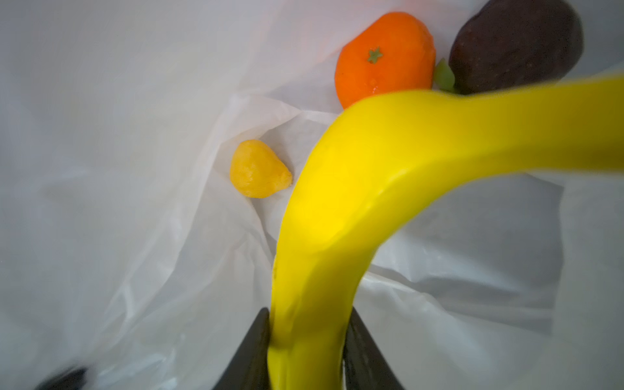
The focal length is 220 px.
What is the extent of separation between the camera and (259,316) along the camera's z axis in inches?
3.36

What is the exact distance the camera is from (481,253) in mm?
156

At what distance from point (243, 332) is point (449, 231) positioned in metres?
0.232

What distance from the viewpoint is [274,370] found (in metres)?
0.077

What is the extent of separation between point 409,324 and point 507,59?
0.579 feet

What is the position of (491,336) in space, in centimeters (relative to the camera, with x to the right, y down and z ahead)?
(12.6, 9.2, 14.9)

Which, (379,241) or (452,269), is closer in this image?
(379,241)

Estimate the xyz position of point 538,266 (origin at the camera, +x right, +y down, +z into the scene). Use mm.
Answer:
(149, 45, 142)

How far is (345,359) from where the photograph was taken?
0.081m

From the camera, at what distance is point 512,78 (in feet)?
0.396

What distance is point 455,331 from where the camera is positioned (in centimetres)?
15.8

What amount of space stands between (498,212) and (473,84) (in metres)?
0.083

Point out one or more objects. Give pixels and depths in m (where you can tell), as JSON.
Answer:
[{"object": "dark purple-brown fruit", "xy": [517, 44], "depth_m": 0.119}, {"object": "orange fruit", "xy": [385, 57], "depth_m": 0.145}, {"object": "banana", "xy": [371, 202]}, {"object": "small yellow lemon", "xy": [258, 168], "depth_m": 0.201}]

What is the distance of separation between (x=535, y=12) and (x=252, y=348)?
0.648ft

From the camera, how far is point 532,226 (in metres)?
0.144

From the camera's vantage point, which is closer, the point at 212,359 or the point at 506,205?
the point at 506,205

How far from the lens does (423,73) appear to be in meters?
0.141

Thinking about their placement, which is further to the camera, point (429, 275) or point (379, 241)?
point (429, 275)
